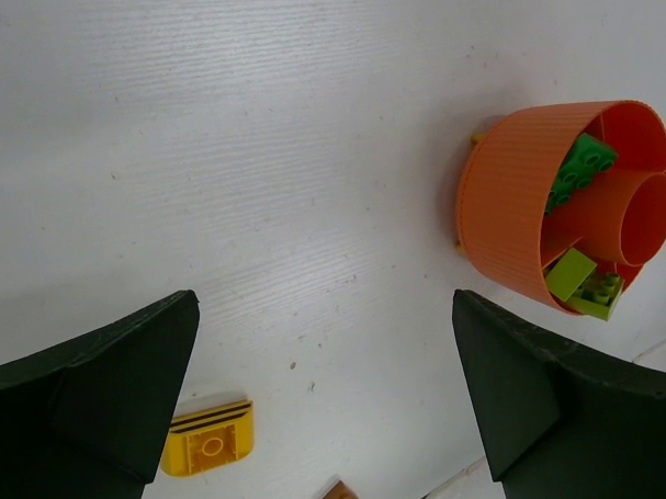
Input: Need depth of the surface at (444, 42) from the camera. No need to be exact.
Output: 31 cm
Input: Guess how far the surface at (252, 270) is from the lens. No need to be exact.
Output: 28 cm
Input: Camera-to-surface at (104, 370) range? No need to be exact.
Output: 9 cm
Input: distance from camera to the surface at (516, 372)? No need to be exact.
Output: 10 cm
